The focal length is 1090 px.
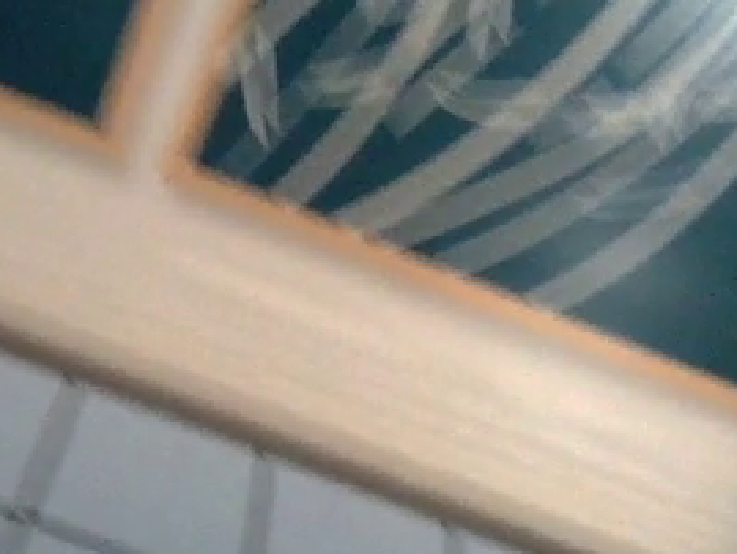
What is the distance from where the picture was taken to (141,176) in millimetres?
492

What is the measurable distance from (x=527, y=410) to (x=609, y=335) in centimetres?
5.2

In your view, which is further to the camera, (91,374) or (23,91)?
(91,374)

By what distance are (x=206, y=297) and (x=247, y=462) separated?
8.2 centimetres

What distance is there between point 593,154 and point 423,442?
0.162 m

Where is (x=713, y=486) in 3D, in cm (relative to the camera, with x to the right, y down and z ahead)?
(16.8, 10.5, 56.7)

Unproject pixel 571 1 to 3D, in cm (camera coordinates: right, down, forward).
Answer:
(7.8, -10.9, 46.5)

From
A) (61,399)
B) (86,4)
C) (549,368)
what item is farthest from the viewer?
(549,368)

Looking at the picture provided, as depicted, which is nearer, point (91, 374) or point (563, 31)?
point (563, 31)

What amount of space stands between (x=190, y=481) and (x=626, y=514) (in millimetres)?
228

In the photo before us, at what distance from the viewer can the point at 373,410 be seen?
0.546 m

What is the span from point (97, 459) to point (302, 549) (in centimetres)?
10.2

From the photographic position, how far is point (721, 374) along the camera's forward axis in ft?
1.783

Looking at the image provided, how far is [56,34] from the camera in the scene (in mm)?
464

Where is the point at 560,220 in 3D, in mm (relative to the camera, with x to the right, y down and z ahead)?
(82, -24, 507)

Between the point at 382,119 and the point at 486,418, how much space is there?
0.525 feet

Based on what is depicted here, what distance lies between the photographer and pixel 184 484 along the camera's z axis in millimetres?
486

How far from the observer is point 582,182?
0.500 meters

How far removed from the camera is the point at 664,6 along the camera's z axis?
0.467 m

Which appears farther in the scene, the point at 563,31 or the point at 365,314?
the point at 365,314

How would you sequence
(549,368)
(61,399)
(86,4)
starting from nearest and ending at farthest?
(86,4)
(61,399)
(549,368)

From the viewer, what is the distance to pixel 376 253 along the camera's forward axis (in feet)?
1.671

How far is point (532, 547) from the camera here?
566mm
